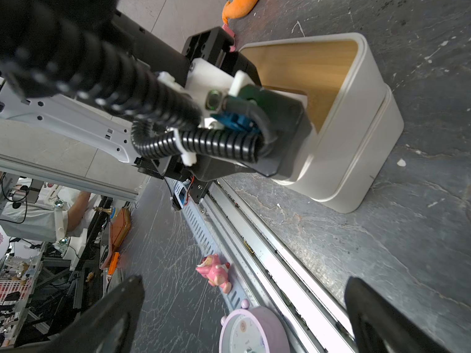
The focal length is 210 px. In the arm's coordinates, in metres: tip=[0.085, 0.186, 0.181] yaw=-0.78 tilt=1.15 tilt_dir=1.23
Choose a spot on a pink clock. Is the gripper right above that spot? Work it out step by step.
Pink clock: at (252, 332)
Going straight down, the gripper lands at: (368, 289)
Error right in the picture ~ -0.128 m
Error up in the picture ~ -0.042 m
Picture right, in the arm's axes = (cos(yaw), sin(yaw)) = (cos(-0.78), sin(-0.78)) = (0.711, -0.703)
Picture up, in the arm's axes = (-sin(yaw), cos(yaw)) = (0.703, 0.711)
Move = error right * picture right + error up * picture up = -0.128 * (0.711, -0.703) + (-0.042) * (0.703, 0.711) = (-0.121, 0.060) m
Goal = tip + move = (0.085, 0.186) + (-0.121, 0.060) = (-0.036, 0.246) m
Length of the move = sqrt((-0.121)**2 + 0.060**2) = 0.135 m
Lined up (within 0.02 m)? 0.135 >= 0.02, so no
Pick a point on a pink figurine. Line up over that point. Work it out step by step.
Pink figurine: at (213, 270)
Going straight down, the gripper lands at: (368, 289)
Error right in the picture ~ -0.201 m
Error up in the picture ~ 0.022 m
Picture right, in the arm's axes = (cos(yaw), sin(yaw)) = (cos(-0.78), sin(-0.78)) = (0.711, -0.703)
Picture up, in the arm's axes = (-sin(yaw), cos(yaw)) = (0.703, 0.711)
Move = error right * picture right + error up * picture up = -0.201 * (0.711, -0.703) + 0.022 * (0.703, 0.711) = (-0.127, 0.157) m
Goal = tip + move = (0.085, 0.186) + (-0.127, 0.157) = (-0.042, 0.343) m
Length of the move = sqrt((-0.127)**2 + 0.157**2) = 0.202 m
Lined up already (within 0.02 m)? 0.202 >= 0.02, so no
